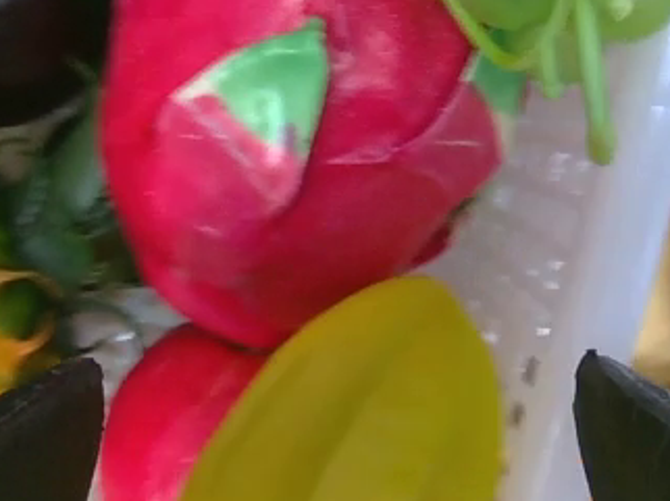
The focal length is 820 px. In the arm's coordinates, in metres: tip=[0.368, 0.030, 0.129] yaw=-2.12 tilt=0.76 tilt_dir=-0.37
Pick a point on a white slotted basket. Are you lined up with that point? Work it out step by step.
White slotted basket: at (556, 258)
Spot straight below the gripper: (335, 374)
Gap right in the image ≈ 0.040 m
Gap up in the image ≈ 0.020 m
Image right, in the arm's axes = (cos(yaw), sin(yaw)) = (cos(-2.12), sin(-2.12)) = (-0.522, -0.853)
Image up, in the arm's axes = (-sin(yaw), cos(yaw)) = (0.853, -0.522)
Move = gap right * image right + gap up * image up = 0.040 * (-0.522, -0.853) + 0.020 * (0.853, -0.522) = (-0.004, -0.045) m
Goal = tip + move = (0.368, 0.030) + (-0.004, -0.045) = (0.364, -0.015) m
Distance to move = sqrt((-0.004)^2 + (-0.045)^2) = 0.045 m
Lined up (within 0.02 m)? 0.045 >= 0.02, so no
